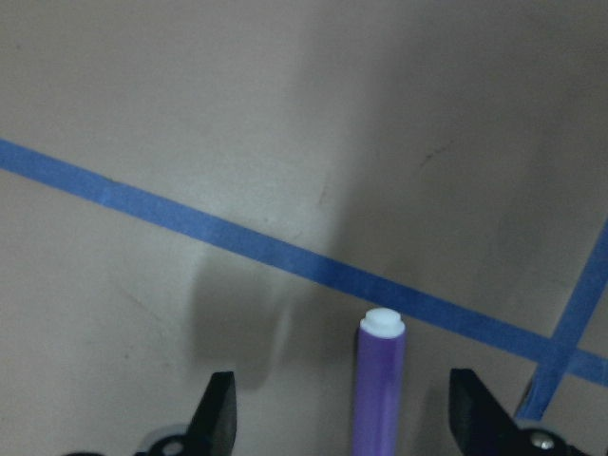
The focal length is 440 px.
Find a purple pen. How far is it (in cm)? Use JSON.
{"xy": [379, 389], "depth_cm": 15.9}
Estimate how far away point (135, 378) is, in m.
0.168
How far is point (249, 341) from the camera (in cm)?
16.4
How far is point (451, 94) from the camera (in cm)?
14.8
